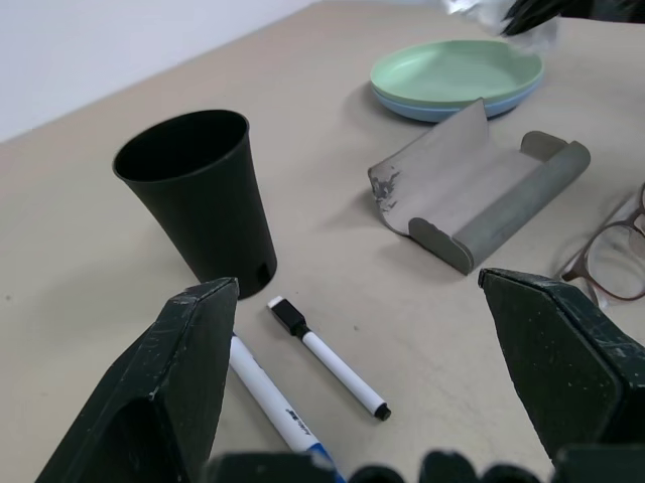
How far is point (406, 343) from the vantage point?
0.778ft

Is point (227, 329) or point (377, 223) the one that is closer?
point (227, 329)

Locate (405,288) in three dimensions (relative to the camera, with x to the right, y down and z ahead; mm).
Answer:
(55, 31, 267)

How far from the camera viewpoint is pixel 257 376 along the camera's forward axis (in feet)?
0.715

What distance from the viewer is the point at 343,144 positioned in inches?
15.80

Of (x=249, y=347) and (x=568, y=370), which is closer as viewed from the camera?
(x=568, y=370)

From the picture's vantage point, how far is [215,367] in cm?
8.1

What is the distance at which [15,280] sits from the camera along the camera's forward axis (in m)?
0.323

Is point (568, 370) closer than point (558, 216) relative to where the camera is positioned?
Yes

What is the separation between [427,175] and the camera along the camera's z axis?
0.329m

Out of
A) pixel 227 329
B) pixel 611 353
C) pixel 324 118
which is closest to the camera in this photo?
pixel 611 353

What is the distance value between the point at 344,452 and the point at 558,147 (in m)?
0.289

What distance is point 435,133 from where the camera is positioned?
12.99 inches

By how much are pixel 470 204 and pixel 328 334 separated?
0.149 m

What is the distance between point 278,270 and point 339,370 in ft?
0.316

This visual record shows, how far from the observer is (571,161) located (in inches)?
12.28

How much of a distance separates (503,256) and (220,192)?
19.3cm

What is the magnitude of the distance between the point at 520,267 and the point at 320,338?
14.1 centimetres

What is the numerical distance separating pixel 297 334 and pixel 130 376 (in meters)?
0.189

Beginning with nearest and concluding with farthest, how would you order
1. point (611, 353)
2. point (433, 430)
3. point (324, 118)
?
1. point (611, 353)
2. point (433, 430)
3. point (324, 118)

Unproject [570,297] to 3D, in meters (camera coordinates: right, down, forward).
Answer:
(0.047, 0.010, 0.075)

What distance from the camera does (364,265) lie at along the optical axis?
0.285m

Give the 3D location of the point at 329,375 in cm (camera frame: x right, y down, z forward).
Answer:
(0.4, 7.7, 22.9)
